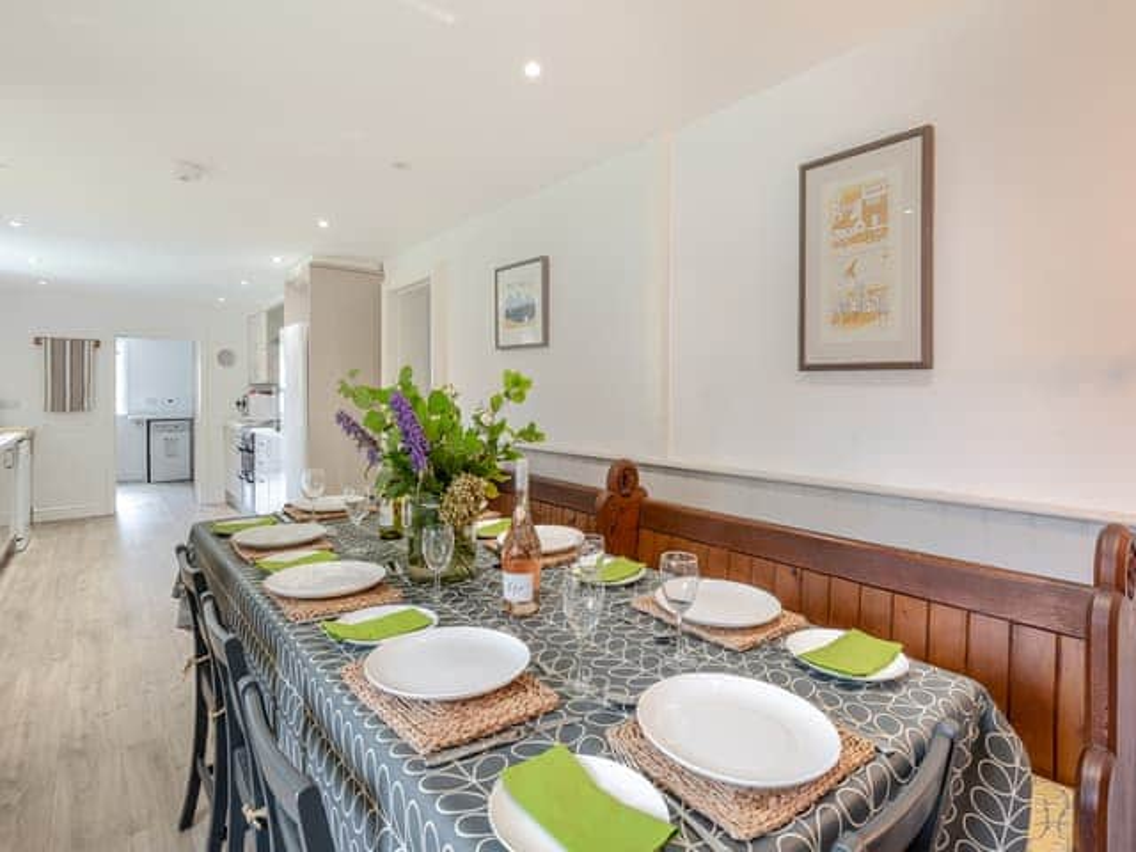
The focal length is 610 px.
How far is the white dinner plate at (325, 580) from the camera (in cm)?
145.9
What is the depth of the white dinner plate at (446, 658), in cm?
103.2
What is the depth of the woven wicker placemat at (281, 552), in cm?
178.1
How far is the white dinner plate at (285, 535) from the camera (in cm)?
186.5
